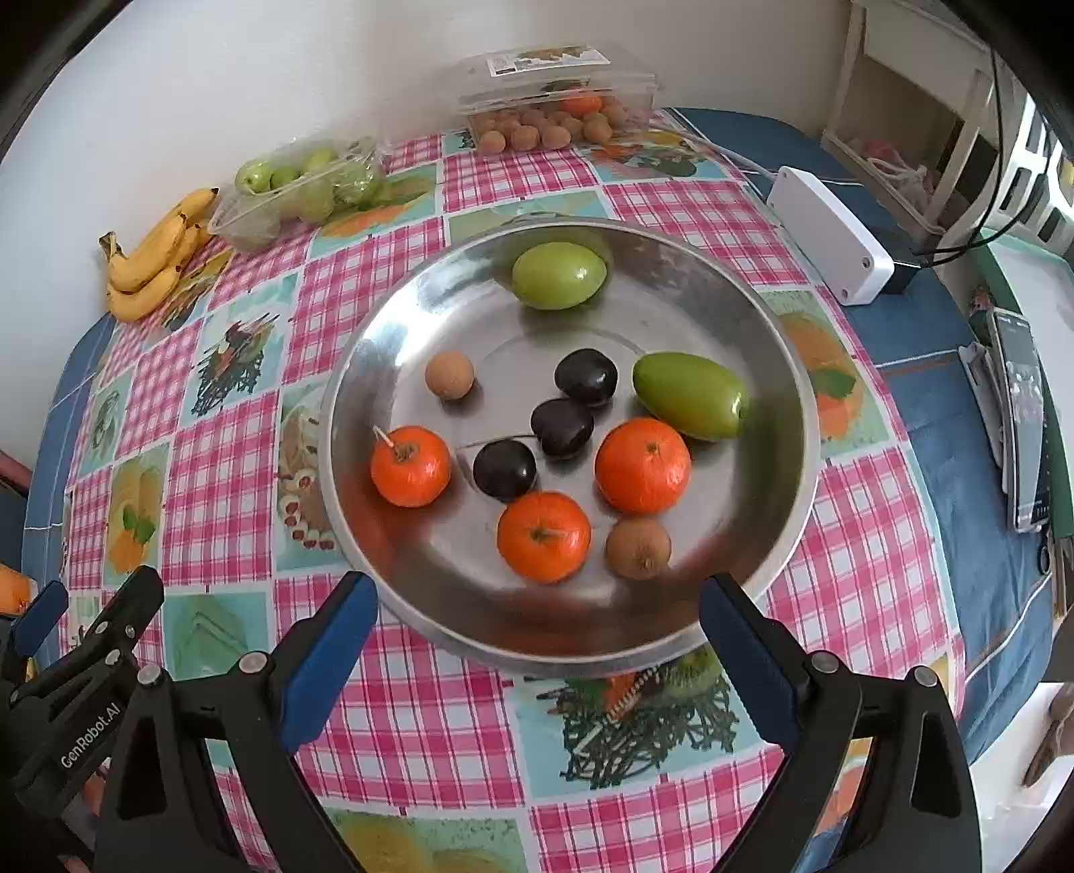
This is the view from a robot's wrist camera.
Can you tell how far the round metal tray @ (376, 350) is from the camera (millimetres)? The camera is 204 mm from the round metal tray @ (376, 350).
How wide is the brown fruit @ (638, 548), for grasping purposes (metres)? Just about 0.027 m.
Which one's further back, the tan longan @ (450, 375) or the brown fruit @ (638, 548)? My answer is the tan longan.
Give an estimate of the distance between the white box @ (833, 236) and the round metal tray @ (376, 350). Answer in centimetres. roughly 30.5 cm
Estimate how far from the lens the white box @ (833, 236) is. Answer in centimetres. The camera is 19.5 cm from the white box @ (833, 236).
